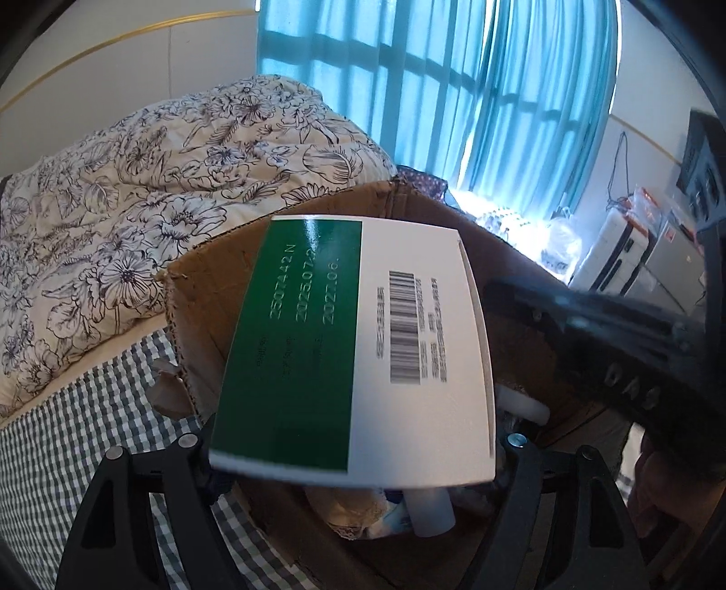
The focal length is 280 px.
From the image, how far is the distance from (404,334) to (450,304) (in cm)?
1.8

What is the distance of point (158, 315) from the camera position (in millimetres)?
297

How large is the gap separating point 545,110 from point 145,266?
2.129m

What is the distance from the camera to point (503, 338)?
8.80 inches

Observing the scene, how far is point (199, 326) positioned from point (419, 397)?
0.175 meters

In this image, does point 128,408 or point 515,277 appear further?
point 128,408

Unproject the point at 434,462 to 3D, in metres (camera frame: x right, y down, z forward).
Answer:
(0.019, 0.035, 0.055)

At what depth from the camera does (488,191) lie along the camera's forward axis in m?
1.821

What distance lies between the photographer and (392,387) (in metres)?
0.063

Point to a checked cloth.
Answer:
(59, 445)

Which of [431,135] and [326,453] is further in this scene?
[431,135]

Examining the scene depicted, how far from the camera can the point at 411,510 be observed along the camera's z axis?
157 millimetres

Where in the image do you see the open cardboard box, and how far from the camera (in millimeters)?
[204,291], 181 millimeters

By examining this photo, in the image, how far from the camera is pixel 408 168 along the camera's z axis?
1.626 m

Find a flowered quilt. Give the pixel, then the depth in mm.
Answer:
(159, 182), 359 mm

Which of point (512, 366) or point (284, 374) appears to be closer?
point (284, 374)

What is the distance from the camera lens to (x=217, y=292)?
0.190m

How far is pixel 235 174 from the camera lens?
0.367 metres

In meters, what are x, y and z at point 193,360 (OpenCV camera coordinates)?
(-0.082, 0.025, 0.127)

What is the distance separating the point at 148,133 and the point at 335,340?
0.610m
